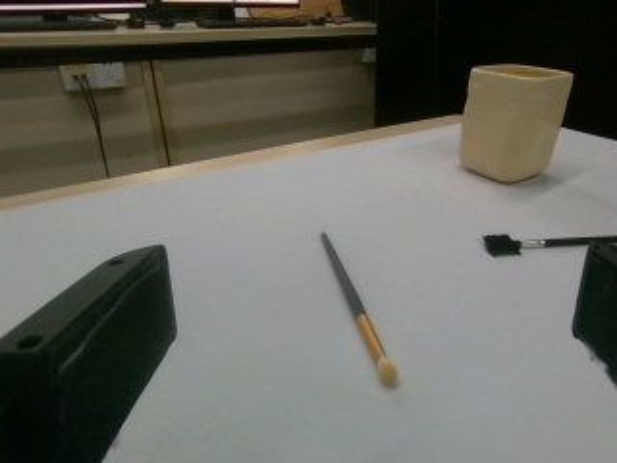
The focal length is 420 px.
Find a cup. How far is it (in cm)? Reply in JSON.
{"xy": [517, 91], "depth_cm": 40.3}
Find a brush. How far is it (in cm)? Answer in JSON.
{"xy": [386, 371], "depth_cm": 21.4}
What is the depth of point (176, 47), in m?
1.047
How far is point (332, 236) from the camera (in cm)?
34.7
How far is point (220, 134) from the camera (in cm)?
159.4
